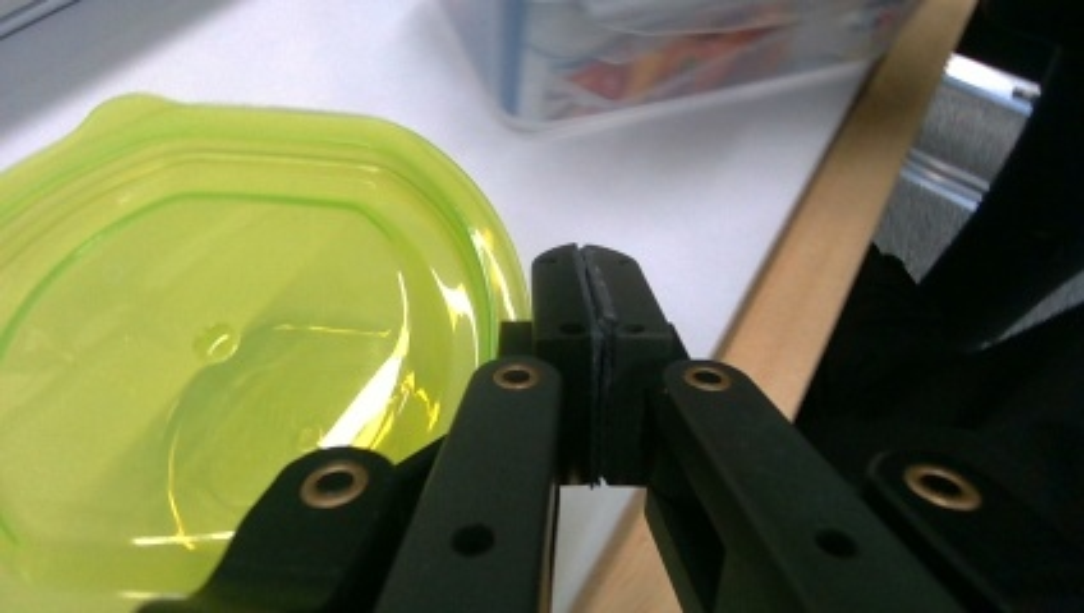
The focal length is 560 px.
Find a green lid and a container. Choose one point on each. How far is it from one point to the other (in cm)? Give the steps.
Green lid: pixel (262, 274), depth ≈ 16.1 cm
Container: pixel (576, 57), depth ≈ 17.6 cm
Difference in the image plane ≈ 11.6 cm
Depth difference = 17.6 - 16.1 = 1.5 cm
Straight-line distance = √(difference in the image plane² + depth difference²) = √(11.6² + 1.5²) = 11.7 cm
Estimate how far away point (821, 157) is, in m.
0.217
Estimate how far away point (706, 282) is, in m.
0.181
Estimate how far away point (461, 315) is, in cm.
15.6
